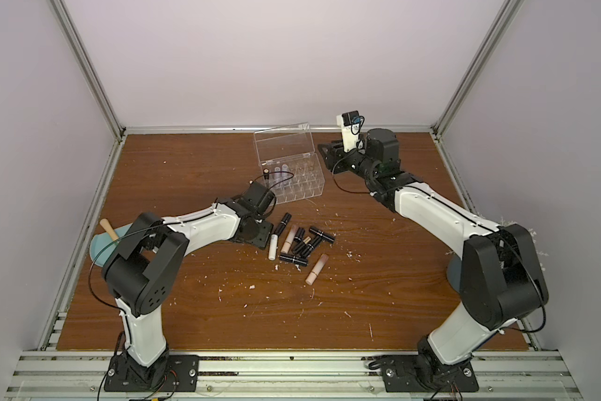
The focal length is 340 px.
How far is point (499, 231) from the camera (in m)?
0.492
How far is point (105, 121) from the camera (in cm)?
121.1
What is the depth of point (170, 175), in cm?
111.4
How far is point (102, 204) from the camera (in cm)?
106.5
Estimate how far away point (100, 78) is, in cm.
111.2
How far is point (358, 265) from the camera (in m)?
0.913
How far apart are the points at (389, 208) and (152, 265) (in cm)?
45.8
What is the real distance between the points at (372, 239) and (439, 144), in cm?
52.4
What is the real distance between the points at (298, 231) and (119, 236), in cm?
51.1
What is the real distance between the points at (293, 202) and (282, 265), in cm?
20.5
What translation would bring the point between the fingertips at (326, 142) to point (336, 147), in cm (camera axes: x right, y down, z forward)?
0.2, 1.7, -10.4
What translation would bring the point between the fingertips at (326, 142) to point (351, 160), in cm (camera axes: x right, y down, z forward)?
3.5, 4.6, -11.6
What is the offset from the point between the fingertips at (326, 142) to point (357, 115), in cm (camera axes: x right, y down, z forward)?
4.6, -5.6, -11.8
